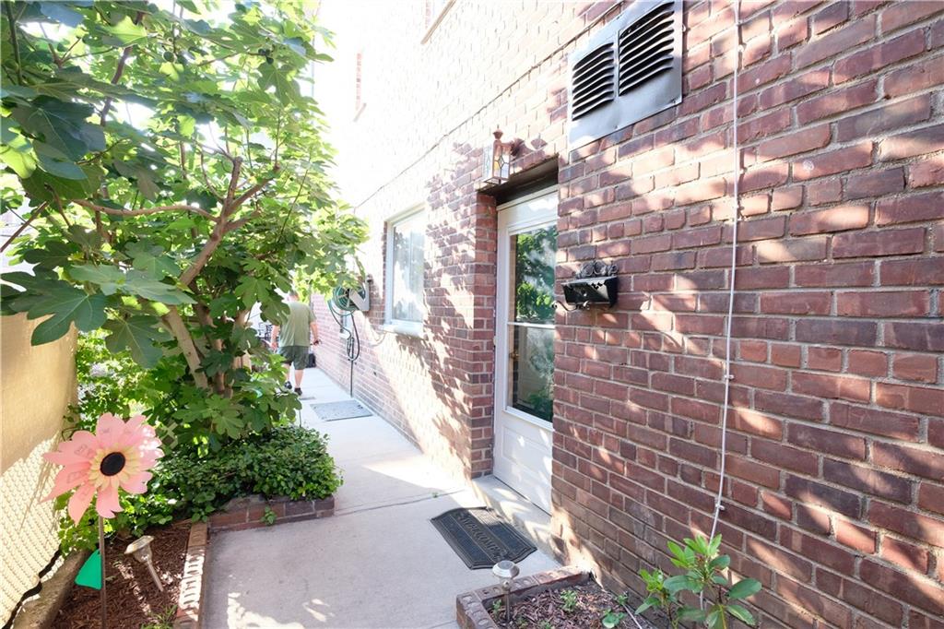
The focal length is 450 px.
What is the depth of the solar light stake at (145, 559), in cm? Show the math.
Endpoints: (147, 535), (160, 591)
Physical span ≈ 26.3 cm
Span in pixels = √((160 − 147)² + (591 − 535)²) = 57 px
Distance = focal length × physical span / span in pixels = 450 × 26.3 / 57 = 207.6 cm
